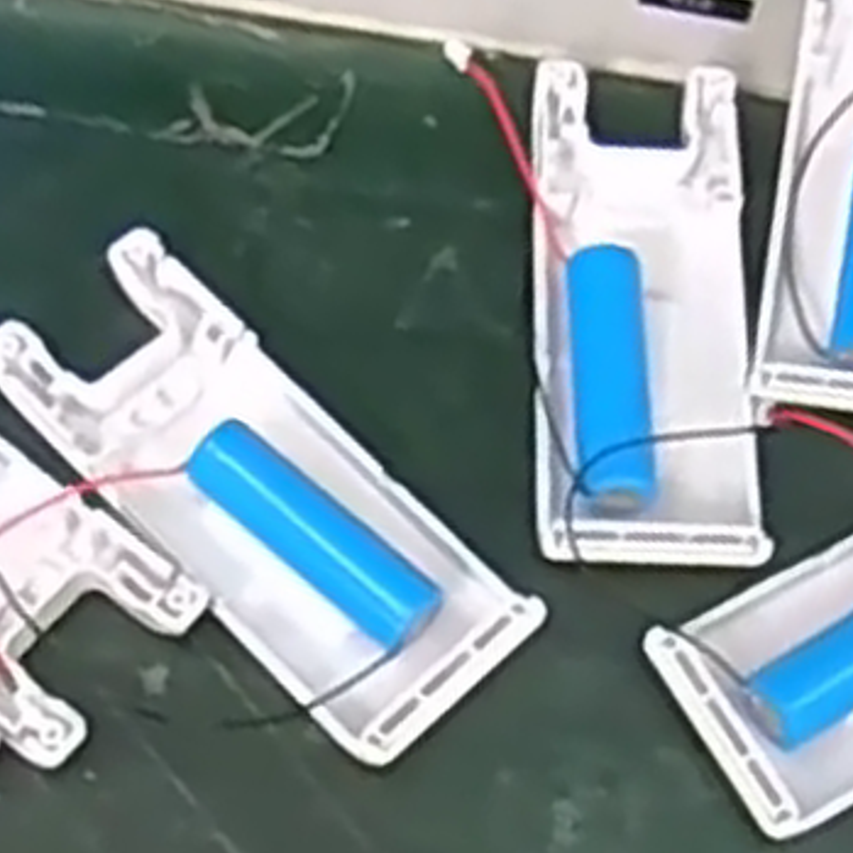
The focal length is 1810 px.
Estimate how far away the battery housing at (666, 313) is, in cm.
33.3
